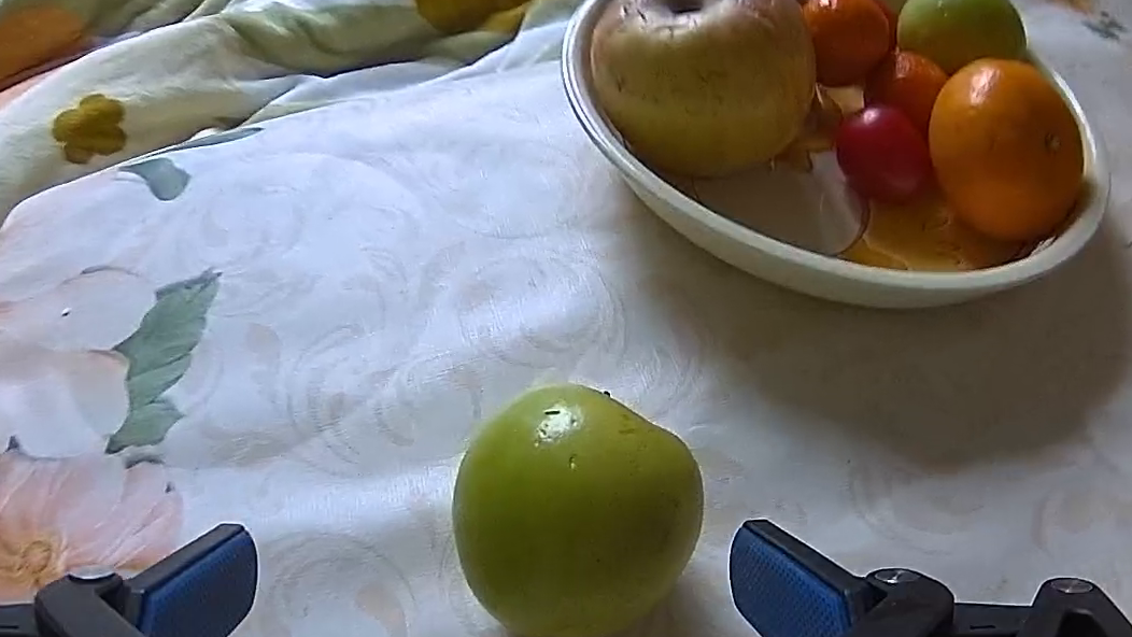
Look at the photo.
How distant is the large yellow-brown apple at pixel (704, 68) from the cream bowl at pixel (752, 240)? (Unit: cm)
Somewhere around 5.0 cm.
In this image, is the green apple at pixel (577, 511) narrower than 7 cm?
Yes
need distance the greenish apple at pixel (962, 22) to the green apple at pixel (577, 511)
(Unit: cm)
Looks like 22.9 cm.
Depth estimate for the cream bowl, please. (Unit: cm)
It's 19.7 cm away.
Work out whether the green apple at pixel (577, 511) or the large yellow-brown apple at pixel (704, 68) is the more distant one.
the large yellow-brown apple
what depth is the greenish apple at pixel (962, 22) at
(Unit: cm)
It's roughly 23.5 cm from the lens.
